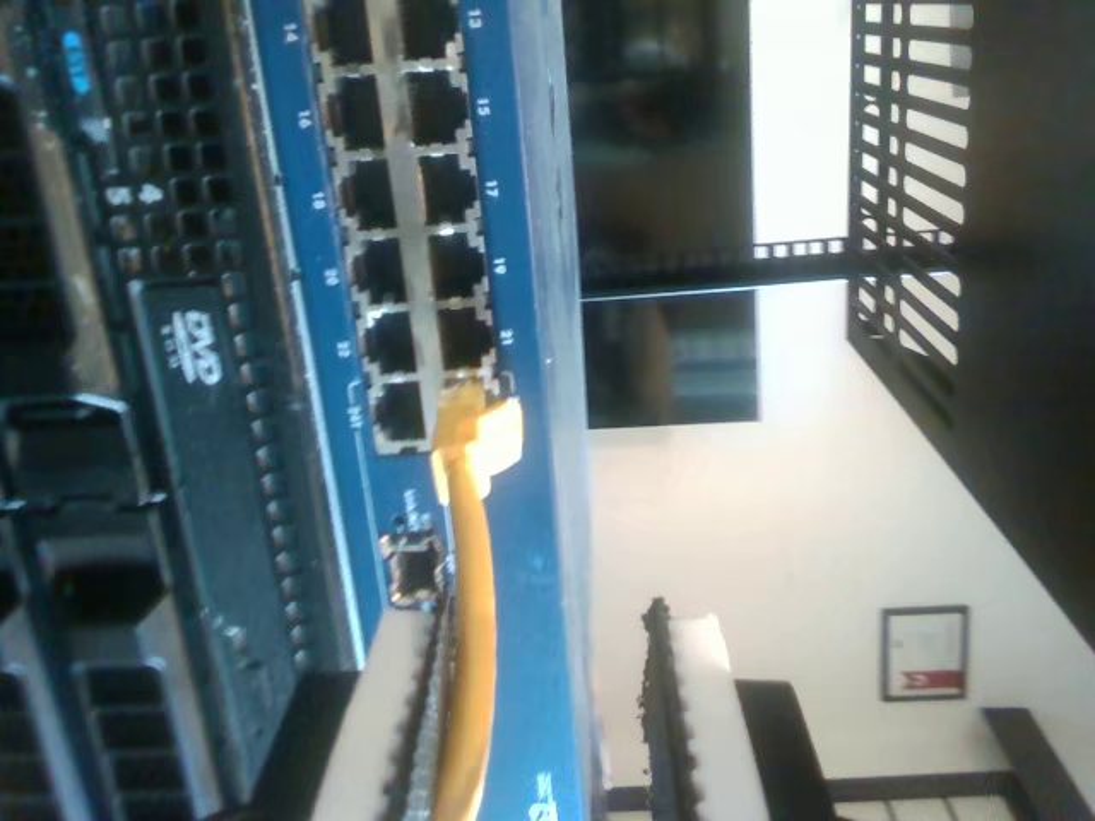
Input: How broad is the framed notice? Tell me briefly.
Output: Just about 0.30 m.
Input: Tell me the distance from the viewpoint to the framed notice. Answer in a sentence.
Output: That's 3.69 m.
